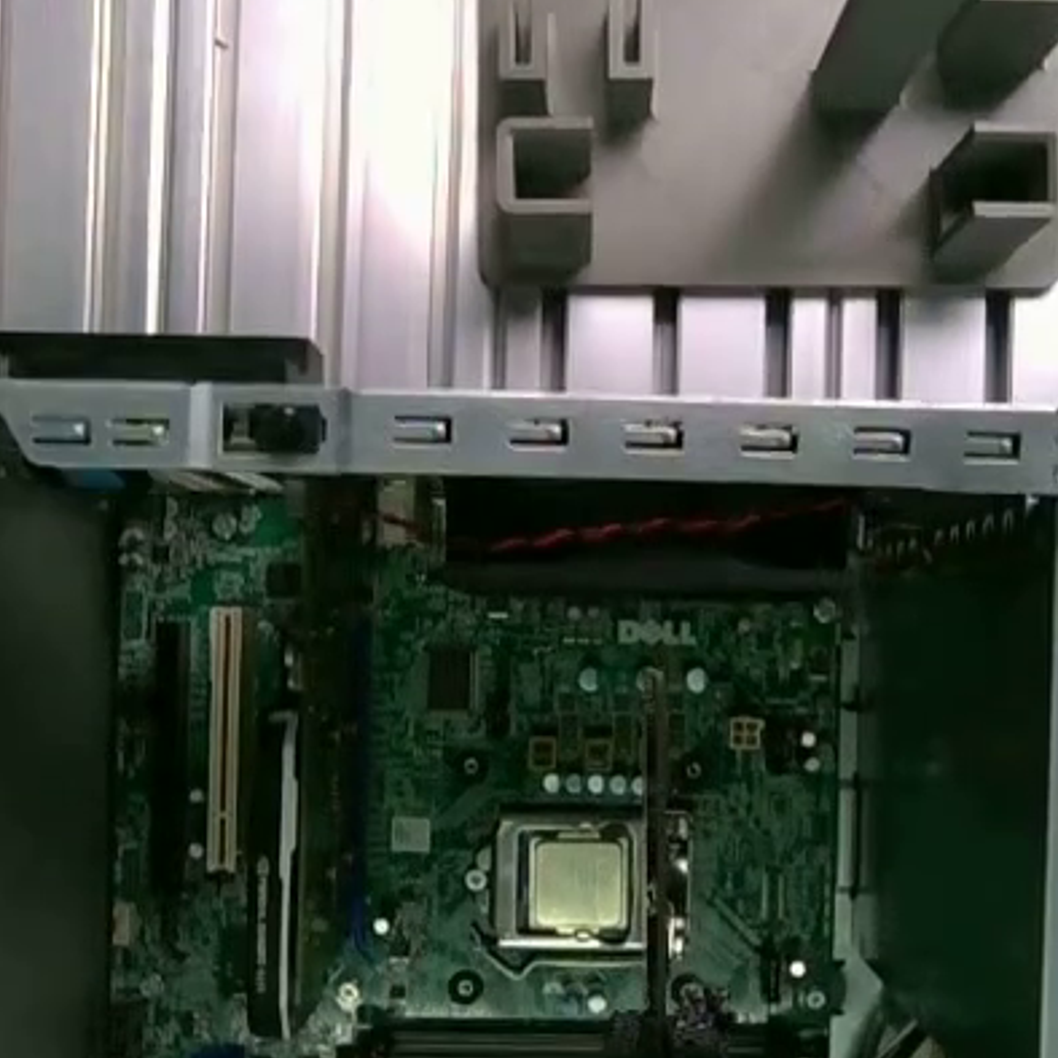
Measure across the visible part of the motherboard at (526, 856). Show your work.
Actual size ≈ 24.4 cm
Endpoints: (114, 856), (836, 856)
Size in the image = 836 - 114 = 722 px
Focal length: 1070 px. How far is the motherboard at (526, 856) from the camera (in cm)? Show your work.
Distance from the camera = focal length * actual size / size in the image = 1070 * 24.4 / 722 = 36.2 cm
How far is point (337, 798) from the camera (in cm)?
32.0
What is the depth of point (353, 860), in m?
0.341
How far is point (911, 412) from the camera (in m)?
0.205
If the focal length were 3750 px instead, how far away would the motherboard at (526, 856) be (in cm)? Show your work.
Distance from the camera = focal length * actual size / size in the image = 3750 * 24.4 / 722 = 126.7 cm
